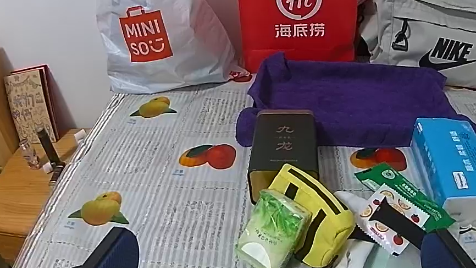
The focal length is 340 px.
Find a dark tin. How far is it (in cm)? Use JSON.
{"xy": [284, 146], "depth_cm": 40.1}
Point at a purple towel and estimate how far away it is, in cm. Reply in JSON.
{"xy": [347, 96], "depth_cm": 60.4}
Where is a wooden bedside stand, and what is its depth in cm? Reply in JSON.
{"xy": [23, 187], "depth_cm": 65.4}
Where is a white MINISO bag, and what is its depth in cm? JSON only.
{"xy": [152, 16], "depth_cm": 51.1}
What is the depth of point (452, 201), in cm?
34.0
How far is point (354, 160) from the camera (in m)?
0.47
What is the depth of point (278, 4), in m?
0.60
